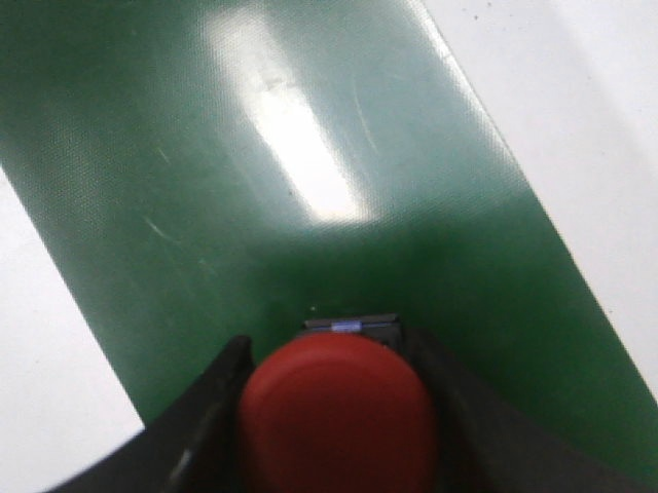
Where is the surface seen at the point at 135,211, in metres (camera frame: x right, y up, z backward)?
(-0.063, 0.008, -0.167)

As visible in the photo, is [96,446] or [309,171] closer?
[309,171]

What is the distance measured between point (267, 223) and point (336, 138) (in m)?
0.04

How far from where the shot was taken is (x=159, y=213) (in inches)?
6.55

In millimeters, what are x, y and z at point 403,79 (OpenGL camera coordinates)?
(25, 50, -163)

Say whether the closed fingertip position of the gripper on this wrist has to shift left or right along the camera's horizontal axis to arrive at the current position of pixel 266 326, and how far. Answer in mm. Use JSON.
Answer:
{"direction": "left", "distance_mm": 22}

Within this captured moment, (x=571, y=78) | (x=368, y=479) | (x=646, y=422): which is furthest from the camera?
(x=571, y=78)

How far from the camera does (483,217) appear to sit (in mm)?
162

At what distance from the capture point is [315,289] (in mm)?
164

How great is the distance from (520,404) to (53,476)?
0.22 metres

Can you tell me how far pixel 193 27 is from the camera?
167mm

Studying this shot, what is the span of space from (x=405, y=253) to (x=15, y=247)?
7.84 inches

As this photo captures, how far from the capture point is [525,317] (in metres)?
0.16

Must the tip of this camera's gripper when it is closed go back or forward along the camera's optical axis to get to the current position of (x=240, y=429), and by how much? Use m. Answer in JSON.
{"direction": "back", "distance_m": 0.025}

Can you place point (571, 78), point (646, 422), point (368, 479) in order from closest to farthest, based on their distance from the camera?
point (368, 479) → point (646, 422) → point (571, 78)

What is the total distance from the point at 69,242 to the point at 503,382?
0.483 ft

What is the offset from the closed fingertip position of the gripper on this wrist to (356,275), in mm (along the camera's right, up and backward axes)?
(7, 19, -47)

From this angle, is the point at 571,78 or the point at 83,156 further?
the point at 571,78

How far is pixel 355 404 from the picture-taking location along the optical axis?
0.09m

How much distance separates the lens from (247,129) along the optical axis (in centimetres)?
16.5

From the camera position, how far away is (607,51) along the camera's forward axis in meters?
0.23

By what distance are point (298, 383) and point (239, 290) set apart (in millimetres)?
80

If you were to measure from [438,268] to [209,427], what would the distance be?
0.10 m

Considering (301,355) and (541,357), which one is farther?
(541,357)

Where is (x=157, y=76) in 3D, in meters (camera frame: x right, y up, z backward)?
(-0.055, 0.052, -0.167)

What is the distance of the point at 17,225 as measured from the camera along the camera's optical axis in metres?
0.25

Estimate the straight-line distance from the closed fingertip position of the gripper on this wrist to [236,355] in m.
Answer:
0.03
